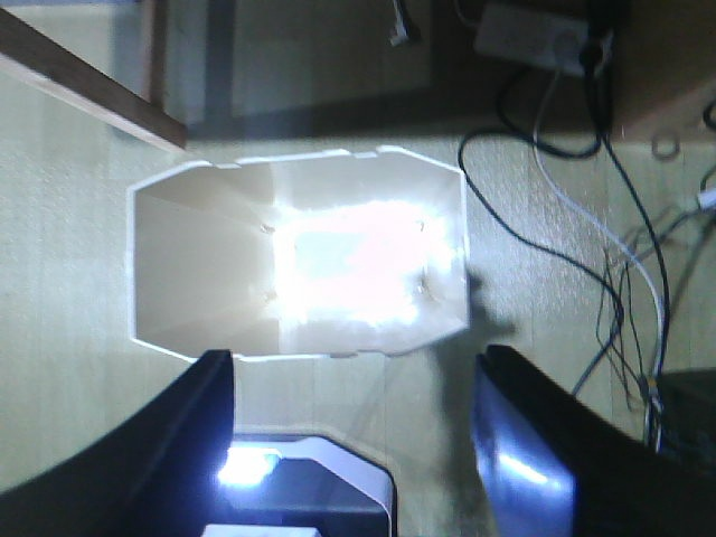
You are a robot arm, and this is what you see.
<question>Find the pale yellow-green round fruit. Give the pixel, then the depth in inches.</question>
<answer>not in frame</answer>
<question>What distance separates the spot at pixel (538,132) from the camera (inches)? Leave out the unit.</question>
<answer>36.9</answer>
